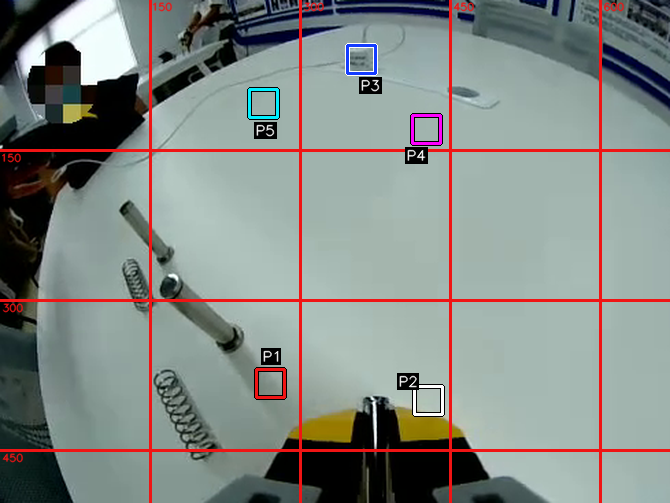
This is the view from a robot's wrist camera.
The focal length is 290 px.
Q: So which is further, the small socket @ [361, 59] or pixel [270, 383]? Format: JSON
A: {"estimate": "small socket @ [361, 59]"}
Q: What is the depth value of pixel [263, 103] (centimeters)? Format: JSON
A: {"estimate_cm": 36.3}
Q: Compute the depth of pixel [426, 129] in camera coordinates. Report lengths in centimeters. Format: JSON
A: {"estimate_cm": 25.1}
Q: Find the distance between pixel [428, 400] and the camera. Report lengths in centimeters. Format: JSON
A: {"estimate_cm": 11.2}
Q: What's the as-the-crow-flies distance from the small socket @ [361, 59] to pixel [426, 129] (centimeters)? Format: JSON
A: {"estimate_cm": 21.6}
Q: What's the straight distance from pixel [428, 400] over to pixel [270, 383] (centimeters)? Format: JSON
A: {"estimate_cm": 7.7}
